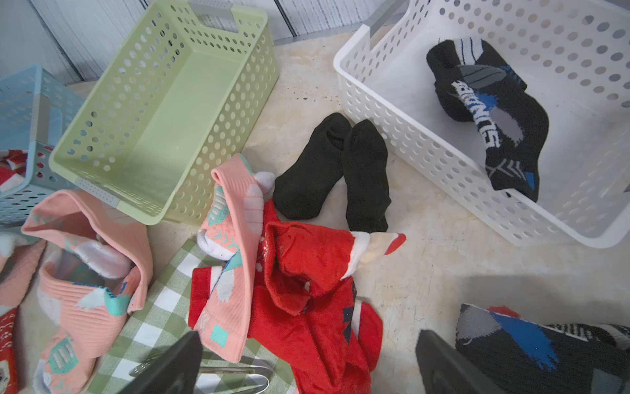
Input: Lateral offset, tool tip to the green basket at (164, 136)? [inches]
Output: For the green basket at (164, 136): 9.8 inches to the left.
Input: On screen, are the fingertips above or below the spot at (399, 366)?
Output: In the camera image, the fingertips are above the spot at (399, 366).
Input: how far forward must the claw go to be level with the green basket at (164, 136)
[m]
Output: The green basket at (164, 136) is 0.317 metres ahead.
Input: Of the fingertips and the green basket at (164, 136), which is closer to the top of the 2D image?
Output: The green basket at (164, 136) is nearer the top of the 2D image than the fingertips.
